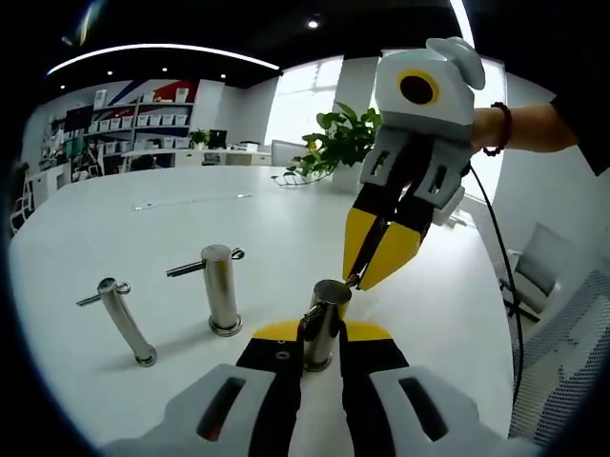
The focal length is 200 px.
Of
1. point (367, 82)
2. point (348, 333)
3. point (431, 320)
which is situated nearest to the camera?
point (348, 333)

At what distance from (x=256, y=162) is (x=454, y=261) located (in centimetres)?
338.8

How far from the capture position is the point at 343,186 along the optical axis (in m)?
0.759

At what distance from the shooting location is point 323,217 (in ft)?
1.392

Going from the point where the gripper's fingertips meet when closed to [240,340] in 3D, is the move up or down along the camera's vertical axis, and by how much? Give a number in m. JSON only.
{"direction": "down", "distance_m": 0.020}

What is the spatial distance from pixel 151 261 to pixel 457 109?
30.9cm

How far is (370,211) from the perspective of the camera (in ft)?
0.424

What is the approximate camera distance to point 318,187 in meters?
0.765

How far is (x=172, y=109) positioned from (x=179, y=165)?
2881mm

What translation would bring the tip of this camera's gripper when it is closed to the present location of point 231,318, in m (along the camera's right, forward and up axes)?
(-0.064, 0.008, -0.003)

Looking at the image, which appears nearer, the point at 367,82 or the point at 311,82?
the point at 367,82

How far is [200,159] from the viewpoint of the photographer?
2486mm

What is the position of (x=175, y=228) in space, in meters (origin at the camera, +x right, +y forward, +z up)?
(-0.213, 0.251, 0.005)

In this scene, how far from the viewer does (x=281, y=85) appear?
3.727 metres

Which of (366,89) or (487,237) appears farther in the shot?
(366,89)

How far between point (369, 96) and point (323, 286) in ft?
10.103

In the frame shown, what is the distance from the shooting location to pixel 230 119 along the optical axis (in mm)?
4764

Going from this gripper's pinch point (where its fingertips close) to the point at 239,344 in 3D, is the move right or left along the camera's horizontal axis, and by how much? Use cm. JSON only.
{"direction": "left", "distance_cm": 5.9}

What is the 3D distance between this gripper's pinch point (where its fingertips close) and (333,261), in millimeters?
148

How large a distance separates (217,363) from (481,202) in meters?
2.510

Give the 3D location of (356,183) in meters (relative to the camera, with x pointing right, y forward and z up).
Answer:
(0.150, 0.740, 0.183)

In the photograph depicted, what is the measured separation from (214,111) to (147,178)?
536.7cm

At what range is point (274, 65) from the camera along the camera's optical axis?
3.238 metres

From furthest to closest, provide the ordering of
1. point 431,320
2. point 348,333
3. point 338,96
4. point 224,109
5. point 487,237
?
1. point 224,109
2. point 338,96
3. point 487,237
4. point 431,320
5. point 348,333

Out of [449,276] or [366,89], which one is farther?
[366,89]

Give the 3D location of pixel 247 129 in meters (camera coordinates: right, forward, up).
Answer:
(-1.872, 4.691, 2.753)

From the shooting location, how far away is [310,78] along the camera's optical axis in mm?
3157
